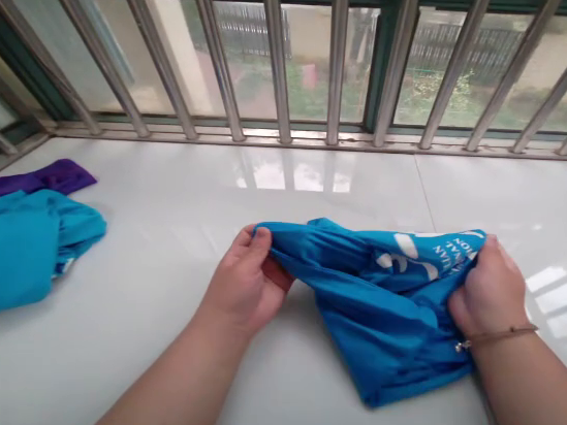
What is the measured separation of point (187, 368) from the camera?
1.093 feet

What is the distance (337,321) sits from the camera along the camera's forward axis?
374 millimetres

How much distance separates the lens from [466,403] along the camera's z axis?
1.131 feet

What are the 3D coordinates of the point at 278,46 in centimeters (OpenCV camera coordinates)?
(-0.9, -34.6, 46.9)

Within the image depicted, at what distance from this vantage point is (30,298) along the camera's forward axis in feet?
1.52

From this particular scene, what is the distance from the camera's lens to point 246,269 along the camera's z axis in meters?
0.37

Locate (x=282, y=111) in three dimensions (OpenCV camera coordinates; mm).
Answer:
(-1, -258, 601)

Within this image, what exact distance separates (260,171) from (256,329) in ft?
1.72

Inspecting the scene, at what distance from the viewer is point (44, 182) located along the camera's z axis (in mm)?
607

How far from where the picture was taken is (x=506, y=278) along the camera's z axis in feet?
1.05

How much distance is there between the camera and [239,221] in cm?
63.6

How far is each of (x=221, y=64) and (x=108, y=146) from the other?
13.81 inches

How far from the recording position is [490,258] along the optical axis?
34.2 centimetres

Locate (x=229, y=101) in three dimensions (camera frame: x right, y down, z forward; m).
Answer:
(-0.101, -0.280, 0.599)
